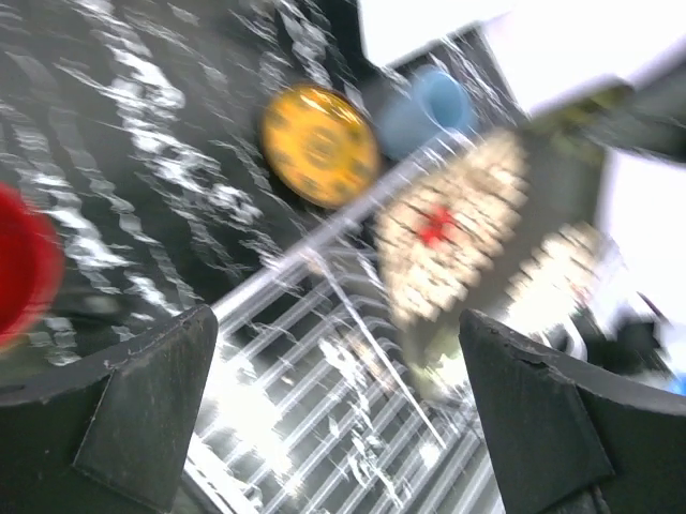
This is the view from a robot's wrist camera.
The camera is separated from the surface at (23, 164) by 33.1 centimetres.
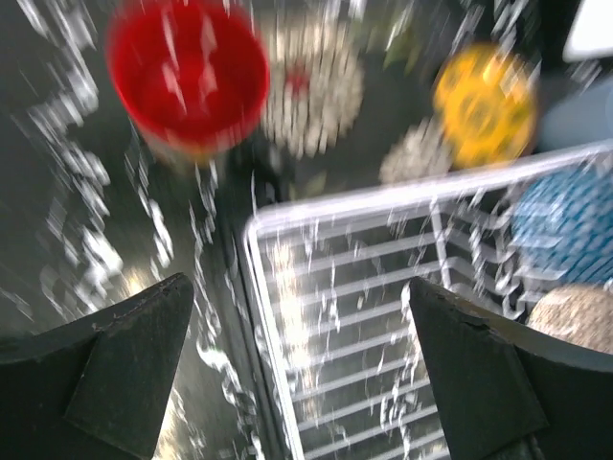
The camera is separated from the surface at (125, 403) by 9.1 centimetres.
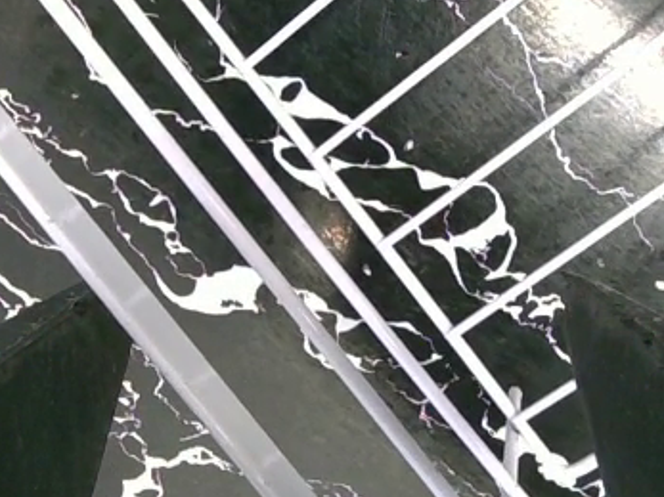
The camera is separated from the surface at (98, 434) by 13.4 centimetres.
